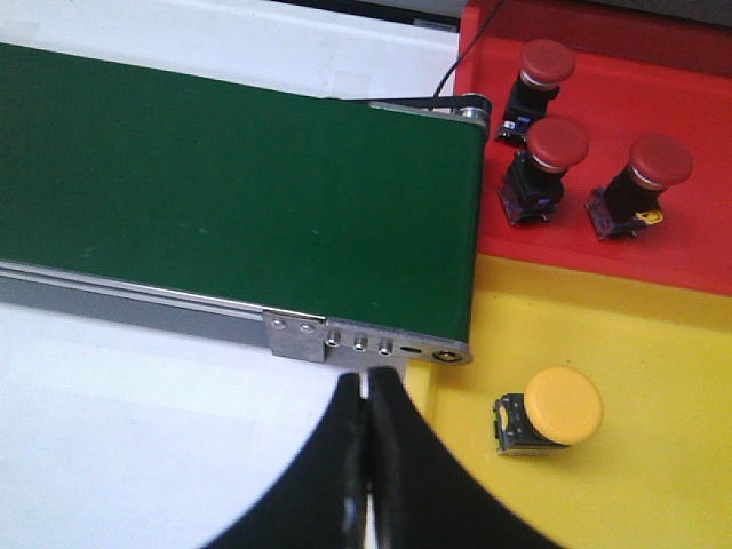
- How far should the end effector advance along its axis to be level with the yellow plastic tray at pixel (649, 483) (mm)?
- Roughly 172 millimetres ahead of the tips.
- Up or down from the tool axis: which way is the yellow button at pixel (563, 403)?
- For pointing at the yellow button at pixel (563, 403), the required vertical shift in the gripper's frame is down.
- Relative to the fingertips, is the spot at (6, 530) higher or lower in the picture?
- The spot at (6, 530) is lower in the picture.
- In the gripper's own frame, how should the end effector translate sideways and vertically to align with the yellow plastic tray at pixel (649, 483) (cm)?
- Move the gripper 16.5 centimetres right and 17.0 centimetres down.
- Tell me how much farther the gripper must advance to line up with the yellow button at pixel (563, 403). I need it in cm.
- Close to 13.8 centimetres.
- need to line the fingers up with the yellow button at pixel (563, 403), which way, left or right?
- Hmm, right.
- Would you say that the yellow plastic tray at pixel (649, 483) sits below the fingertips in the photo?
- Yes.
